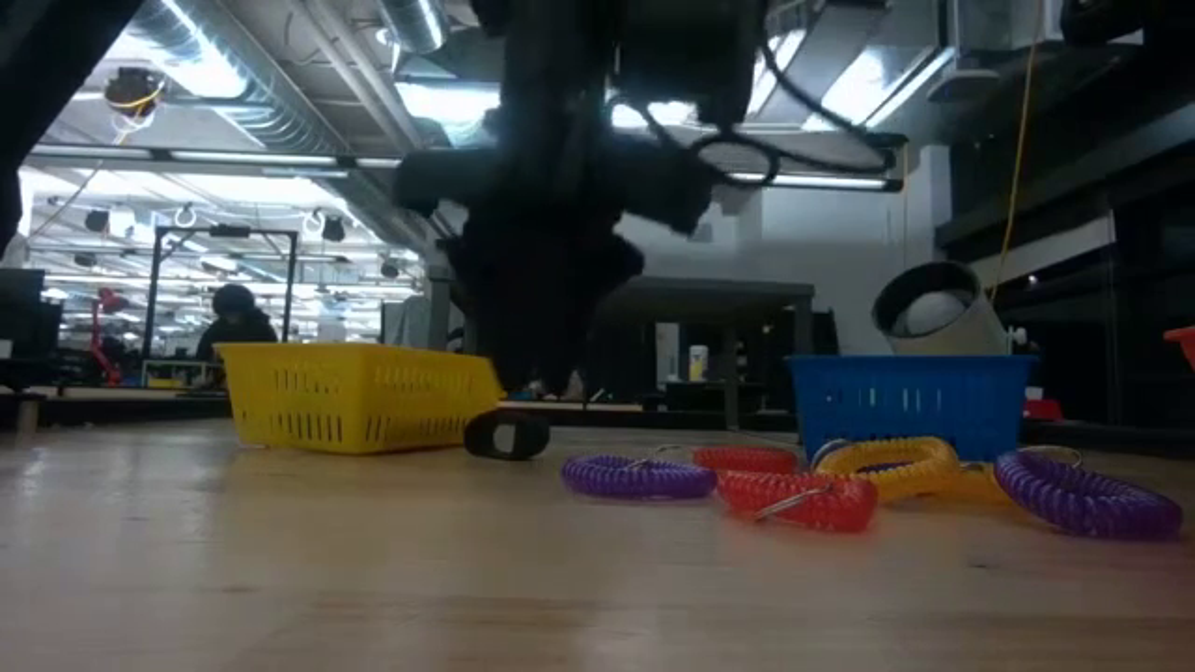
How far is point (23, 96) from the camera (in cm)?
36.7
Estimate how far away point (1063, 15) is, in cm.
37.4
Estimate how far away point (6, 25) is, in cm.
35.6
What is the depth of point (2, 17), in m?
0.356
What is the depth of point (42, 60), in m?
0.364
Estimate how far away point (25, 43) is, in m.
0.353
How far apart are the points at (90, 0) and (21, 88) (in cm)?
6.7
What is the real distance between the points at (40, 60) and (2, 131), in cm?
4.9
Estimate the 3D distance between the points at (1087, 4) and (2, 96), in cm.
66.0
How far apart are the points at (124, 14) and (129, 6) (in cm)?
0.6
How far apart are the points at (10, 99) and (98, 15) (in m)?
0.072
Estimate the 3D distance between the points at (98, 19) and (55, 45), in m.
0.029
